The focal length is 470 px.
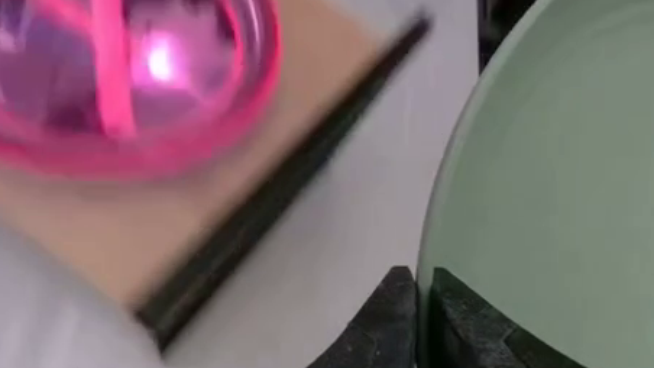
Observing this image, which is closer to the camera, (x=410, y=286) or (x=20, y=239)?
(x=410, y=286)

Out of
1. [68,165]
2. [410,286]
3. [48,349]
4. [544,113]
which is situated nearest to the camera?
[410,286]

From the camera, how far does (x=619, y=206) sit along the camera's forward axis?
128mm

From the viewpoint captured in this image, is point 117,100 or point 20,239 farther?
point 20,239

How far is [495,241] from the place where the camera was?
0.121 m

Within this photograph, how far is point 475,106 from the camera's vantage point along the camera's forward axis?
107 mm

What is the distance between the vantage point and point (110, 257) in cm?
19.5

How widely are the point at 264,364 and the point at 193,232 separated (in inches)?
6.26

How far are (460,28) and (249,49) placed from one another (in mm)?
354

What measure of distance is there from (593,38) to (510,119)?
33mm

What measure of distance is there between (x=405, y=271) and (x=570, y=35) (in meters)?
0.078

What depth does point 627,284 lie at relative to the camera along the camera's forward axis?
12.8cm

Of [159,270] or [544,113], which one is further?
[159,270]

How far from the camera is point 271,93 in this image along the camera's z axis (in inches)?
9.51

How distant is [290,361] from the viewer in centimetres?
33.7

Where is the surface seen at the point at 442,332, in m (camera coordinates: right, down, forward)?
(0.020, 0.026, 0.078)

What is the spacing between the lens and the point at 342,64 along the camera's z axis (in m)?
0.276

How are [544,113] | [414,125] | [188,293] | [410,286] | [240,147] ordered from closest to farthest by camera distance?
1. [410,286]
2. [544,113]
3. [188,293]
4. [240,147]
5. [414,125]

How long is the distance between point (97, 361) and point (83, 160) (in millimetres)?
174

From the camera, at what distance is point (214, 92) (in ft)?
0.783

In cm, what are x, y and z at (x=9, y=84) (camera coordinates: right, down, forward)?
(-13.1, -4.1, 21.1)

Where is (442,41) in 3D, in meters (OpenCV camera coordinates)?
(0.126, -0.155, 0.511)
